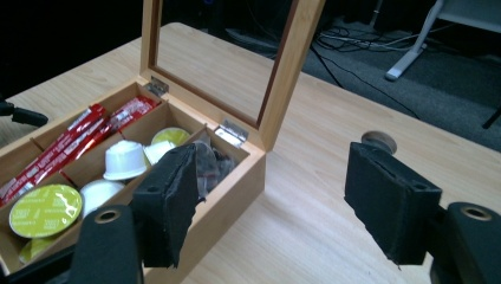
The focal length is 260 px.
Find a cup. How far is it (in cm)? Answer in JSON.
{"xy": [125, 162], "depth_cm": 27.1}
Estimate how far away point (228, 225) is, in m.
0.29
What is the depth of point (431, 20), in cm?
148.7
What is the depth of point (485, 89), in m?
1.43
